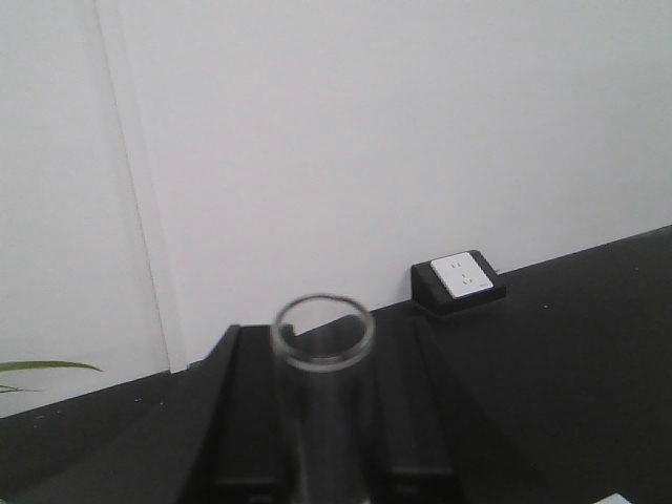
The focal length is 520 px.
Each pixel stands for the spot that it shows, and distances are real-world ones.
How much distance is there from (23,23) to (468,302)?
0.781 meters

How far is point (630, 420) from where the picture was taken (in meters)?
0.619

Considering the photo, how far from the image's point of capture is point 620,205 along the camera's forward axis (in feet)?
3.780

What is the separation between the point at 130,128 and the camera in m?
0.709

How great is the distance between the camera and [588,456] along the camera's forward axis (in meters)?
0.570

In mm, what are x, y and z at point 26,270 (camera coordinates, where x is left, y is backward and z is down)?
(399, -699, 54)

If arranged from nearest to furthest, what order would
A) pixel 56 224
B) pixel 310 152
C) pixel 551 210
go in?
pixel 56 224
pixel 310 152
pixel 551 210

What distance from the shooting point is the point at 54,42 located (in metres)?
0.650

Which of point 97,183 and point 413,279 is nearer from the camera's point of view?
point 97,183

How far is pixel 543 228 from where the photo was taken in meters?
1.074

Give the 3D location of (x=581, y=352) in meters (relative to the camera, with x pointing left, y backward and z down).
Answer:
(-0.376, -0.765, 0.179)

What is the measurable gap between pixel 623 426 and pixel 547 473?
0.129m

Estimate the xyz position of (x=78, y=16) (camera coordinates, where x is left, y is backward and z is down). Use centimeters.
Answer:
(30.9, -65.4, -26.8)

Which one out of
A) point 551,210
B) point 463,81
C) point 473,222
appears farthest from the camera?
point 551,210

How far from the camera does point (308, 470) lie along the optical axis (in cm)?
9.4

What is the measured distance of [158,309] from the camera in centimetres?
78.4

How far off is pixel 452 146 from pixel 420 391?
34.86 inches

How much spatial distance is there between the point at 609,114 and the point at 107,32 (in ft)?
3.121

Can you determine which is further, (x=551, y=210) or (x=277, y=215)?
(x=551, y=210)

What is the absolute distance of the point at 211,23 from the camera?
0.722 meters

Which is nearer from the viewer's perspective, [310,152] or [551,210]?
[310,152]
